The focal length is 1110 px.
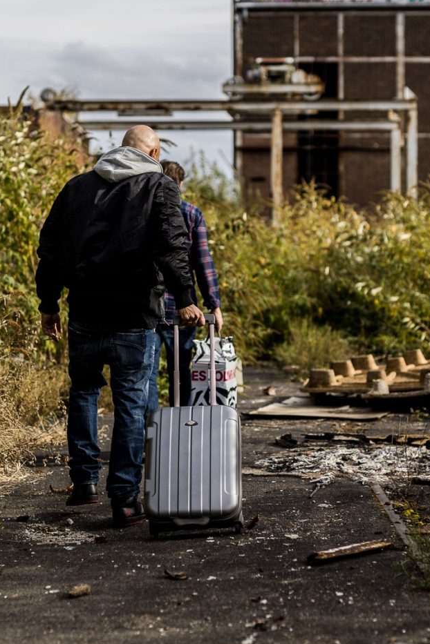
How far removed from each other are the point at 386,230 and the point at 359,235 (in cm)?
120

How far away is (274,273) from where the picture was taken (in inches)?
654

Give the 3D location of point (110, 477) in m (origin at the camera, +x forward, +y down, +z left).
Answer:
(5.56, 0.78, 0.52)

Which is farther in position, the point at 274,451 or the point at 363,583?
the point at 274,451

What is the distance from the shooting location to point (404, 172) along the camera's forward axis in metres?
25.5

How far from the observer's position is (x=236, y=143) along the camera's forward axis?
36924 mm

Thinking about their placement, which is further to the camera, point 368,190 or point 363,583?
point 368,190

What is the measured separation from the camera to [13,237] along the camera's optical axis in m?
9.77

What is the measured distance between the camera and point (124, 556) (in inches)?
191

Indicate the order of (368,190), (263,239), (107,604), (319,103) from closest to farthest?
(107,604)
(263,239)
(319,103)
(368,190)

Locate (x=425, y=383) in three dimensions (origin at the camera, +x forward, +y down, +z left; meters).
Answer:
(10.36, 0.57, -1.96)

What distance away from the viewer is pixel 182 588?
4.28 metres

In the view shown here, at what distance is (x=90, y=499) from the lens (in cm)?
598

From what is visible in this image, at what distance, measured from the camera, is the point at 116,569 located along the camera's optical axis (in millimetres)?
4614

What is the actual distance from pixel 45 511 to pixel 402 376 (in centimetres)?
617

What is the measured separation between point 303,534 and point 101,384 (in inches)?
54.5

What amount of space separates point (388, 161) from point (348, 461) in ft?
100

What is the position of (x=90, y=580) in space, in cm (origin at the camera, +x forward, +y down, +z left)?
(445, 102, 49)

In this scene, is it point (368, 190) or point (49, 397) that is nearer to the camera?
point (49, 397)

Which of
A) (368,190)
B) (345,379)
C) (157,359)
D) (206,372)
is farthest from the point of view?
(368,190)

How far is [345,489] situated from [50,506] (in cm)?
167

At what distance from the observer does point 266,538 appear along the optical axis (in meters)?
5.12

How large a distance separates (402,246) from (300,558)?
956 centimetres
